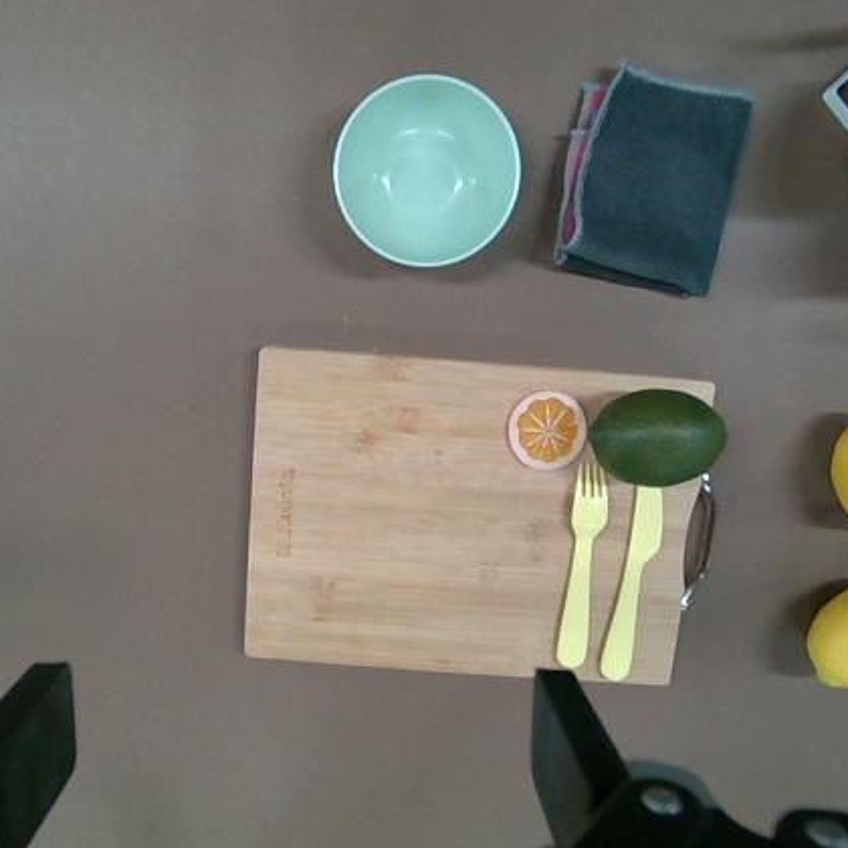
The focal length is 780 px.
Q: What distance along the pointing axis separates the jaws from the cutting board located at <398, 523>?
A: Approx. 16.2 inches.
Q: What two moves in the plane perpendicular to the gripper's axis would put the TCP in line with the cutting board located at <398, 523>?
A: 1.6 inches to the right / 3.1 inches down.
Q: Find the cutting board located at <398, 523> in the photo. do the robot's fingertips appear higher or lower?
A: Lower.
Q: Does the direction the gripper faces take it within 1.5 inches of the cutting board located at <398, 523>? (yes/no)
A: No.
